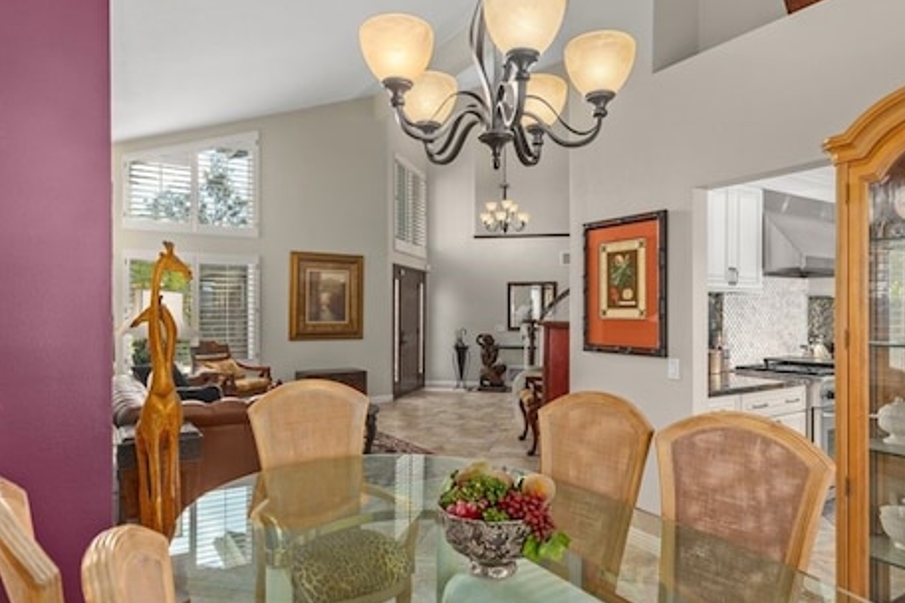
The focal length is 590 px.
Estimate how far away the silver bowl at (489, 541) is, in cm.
150.0
